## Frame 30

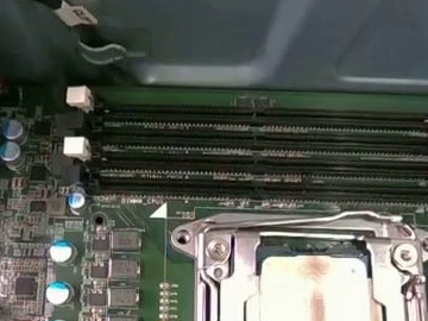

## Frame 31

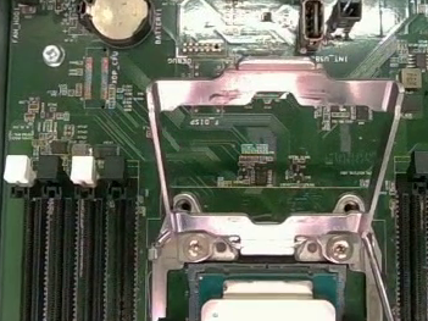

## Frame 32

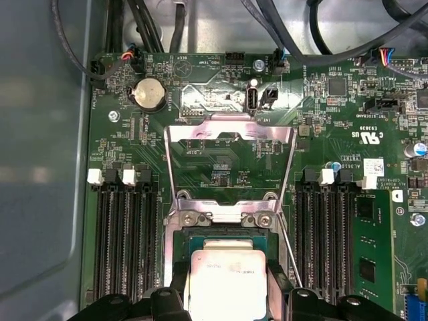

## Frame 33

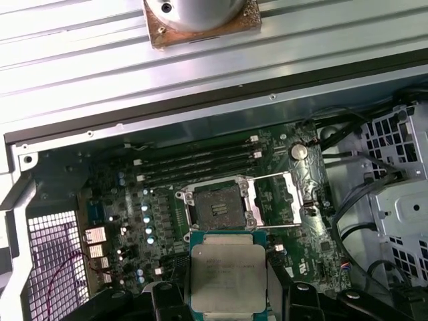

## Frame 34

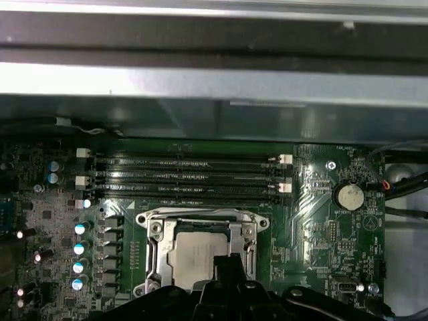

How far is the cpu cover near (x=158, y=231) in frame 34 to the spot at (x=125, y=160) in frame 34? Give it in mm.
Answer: 59 mm.
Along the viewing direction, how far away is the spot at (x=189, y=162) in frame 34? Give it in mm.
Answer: 205 mm.
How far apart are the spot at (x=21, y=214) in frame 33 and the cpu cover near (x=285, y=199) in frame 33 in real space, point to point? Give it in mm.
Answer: 275 mm.
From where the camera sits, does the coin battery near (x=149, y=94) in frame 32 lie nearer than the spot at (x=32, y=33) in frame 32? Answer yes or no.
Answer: No.
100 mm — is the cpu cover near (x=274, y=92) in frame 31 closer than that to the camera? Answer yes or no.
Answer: No.
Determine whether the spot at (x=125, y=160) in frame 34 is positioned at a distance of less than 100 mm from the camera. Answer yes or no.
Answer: No.
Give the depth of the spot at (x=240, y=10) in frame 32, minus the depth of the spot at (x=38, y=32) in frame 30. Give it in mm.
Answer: 34 mm.
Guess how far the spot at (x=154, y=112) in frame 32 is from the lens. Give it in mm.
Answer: 173 mm.
